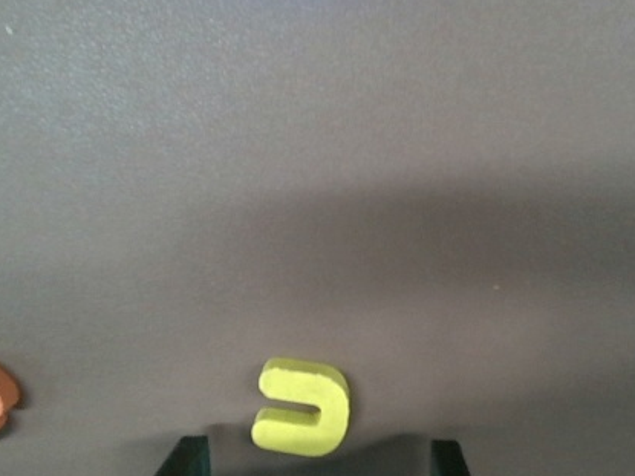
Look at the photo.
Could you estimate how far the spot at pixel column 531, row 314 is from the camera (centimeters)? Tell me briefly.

Roughly 15.1 centimeters from the viewpoint.

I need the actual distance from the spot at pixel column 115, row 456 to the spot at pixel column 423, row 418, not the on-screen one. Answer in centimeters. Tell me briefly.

About 8.6 centimeters apart.

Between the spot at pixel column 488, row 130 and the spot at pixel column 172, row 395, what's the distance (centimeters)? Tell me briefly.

Around 10.9 centimeters.

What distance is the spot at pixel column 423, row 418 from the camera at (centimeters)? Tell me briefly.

15.8 centimeters.

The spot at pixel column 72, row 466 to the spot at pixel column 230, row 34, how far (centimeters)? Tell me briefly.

Looks like 12.4 centimeters.

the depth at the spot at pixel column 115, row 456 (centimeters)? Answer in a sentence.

The spot at pixel column 115, row 456 sits about 16.7 centimeters away.

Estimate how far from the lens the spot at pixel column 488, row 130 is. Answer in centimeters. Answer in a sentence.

Its depth is about 14.5 centimeters.

